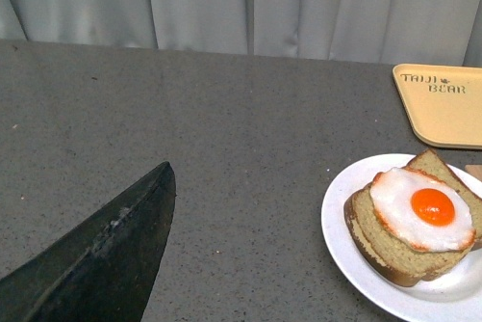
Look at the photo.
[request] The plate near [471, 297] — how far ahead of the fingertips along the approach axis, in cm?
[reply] I'd say 12.6 cm.
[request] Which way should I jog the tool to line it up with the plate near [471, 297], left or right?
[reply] I'd say right.
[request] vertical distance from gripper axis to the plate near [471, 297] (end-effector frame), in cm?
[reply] Estimate: 24.5 cm down.
